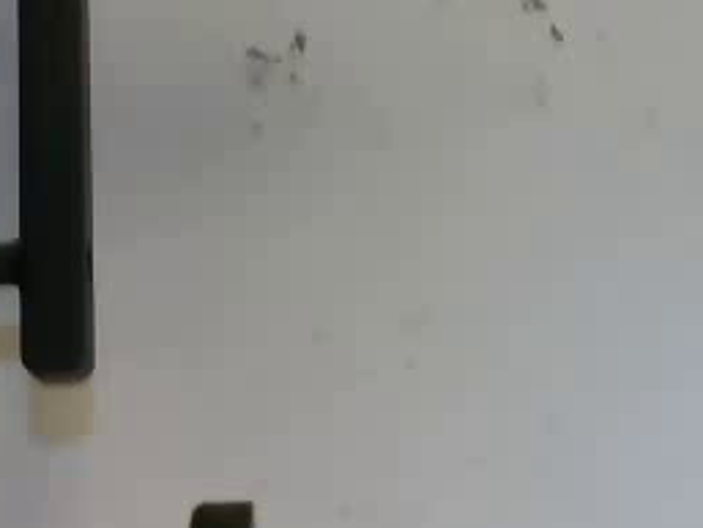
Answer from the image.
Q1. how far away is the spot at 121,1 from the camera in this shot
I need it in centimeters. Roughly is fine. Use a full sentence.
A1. In this image, the depth of the spot at 121,1 is roughly 45 cm.

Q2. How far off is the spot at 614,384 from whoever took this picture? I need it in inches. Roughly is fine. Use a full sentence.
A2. The spot at 614,384 is at a depth of 17 in.

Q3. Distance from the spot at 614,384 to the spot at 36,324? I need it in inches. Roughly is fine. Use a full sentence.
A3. The real-world distance between the spot at 36,324 and the spot at 614,384 is approximately 6 in.

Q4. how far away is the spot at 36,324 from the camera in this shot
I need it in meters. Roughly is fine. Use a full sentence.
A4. The spot at 36,324 is at a depth of 0.37 m.

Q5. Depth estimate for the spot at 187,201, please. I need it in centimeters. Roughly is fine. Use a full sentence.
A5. The spot at 187,201 sits 44 cm from the camera.

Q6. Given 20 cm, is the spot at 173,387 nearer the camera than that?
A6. Nope.

